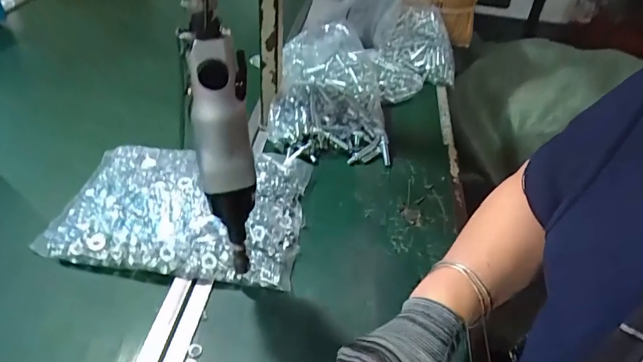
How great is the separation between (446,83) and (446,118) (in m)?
0.130

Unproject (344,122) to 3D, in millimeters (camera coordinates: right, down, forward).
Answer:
(35, -90, 686)

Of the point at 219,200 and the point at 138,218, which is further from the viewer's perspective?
the point at 138,218

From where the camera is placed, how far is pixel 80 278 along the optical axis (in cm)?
48.3

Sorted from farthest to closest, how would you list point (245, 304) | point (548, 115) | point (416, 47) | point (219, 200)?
point (548, 115) > point (416, 47) > point (245, 304) > point (219, 200)

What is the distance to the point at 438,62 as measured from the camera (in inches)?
33.86

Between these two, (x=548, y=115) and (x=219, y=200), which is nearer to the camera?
(x=219, y=200)

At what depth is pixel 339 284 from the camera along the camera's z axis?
49.7 cm

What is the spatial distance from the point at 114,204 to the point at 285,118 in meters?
0.266

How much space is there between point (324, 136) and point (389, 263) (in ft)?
0.750

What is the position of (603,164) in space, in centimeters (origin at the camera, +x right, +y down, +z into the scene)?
(16.4, -1.0, 26.1)

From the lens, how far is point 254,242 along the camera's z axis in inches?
19.26

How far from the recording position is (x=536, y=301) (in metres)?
0.529

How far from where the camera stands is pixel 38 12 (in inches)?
40.74

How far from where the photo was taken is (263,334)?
17.17 inches

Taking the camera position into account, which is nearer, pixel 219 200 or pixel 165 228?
pixel 219 200

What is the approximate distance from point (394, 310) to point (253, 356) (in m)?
0.157

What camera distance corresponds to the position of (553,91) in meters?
1.131

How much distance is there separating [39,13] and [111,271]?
0.845 m

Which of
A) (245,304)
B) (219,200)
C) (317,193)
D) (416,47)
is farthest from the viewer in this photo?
(416,47)

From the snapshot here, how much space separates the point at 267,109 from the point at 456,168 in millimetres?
292

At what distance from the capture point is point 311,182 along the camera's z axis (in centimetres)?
61.8

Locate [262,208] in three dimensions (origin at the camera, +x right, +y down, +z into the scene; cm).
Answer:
(-7.0, 3.3, 53.4)
